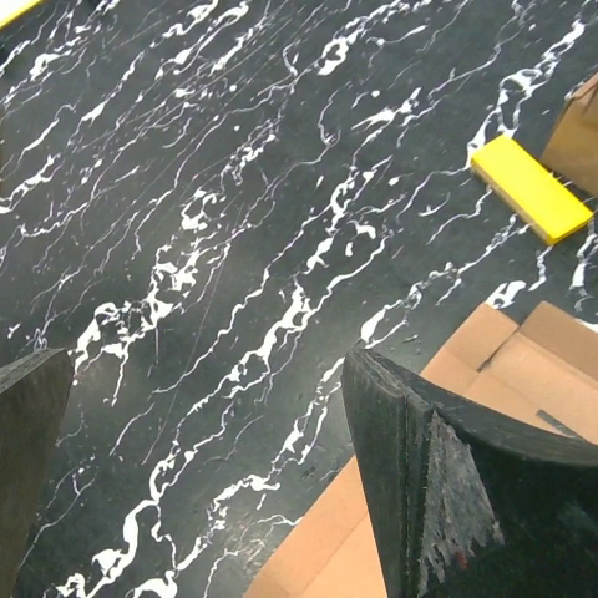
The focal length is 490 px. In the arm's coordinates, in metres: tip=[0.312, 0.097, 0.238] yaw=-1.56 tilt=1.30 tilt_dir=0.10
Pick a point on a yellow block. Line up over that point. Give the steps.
Yellow block: pixel (547, 206)
Where the gripper would land: (308, 444)
Gap right in the picture ≈ 0.182 m
Gap up in the picture ≈ 0.148 m
Picture right, in the arm's axes = (cos(yaw), sin(yaw)) = (cos(-1.56), sin(-1.56)) = (0.011, -1.000)
Picture up, in the arm's axes = (-sin(yaw), cos(yaw)) = (1.000, 0.011)
Move = gap right · picture right + gap up · picture up = 0.182 · (0.011, -1.000) + 0.148 · (1.000, 0.011) = (0.150, -0.180) m
Goal = tip + move = (0.312, 0.097) + (0.150, -0.180) = (0.462, -0.083) m
Length of the move = √(0.150² + (-0.180)²) = 0.234 m
Lined up before moving (within 0.02 m)? 0.234 ≥ 0.02, so no
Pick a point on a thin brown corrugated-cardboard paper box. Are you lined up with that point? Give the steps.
Thin brown corrugated-cardboard paper box: pixel (547, 373)
Where the gripper would land: (308, 444)
Gap right in the picture ≈ 0.158 m
Gap up in the picture ≈ 0.035 m
Picture right, in the arm's axes = (cos(yaw), sin(yaw)) = (cos(-1.56), sin(-1.56)) = (0.011, -1.000)
Picture up, in the arm's axes = (-sin(yaw), cos(yaw)) = (1.000, 0.011)
Move = gap right · picture right + gap up · picture up = 0.158 · (0.011, -1.000) + 0.035 · (1.000, 0.011) = (0.037, -0.158) m
Goal = tip + move = (0.312, 0.097) + (0.037, -0.158) = (0.349, -0.061) m
Length of the move = √(0.037² + (-0.158)²) = 0.162 m
Lined up (within 0.02 m)? 0.162 ≥ 0.02, so no
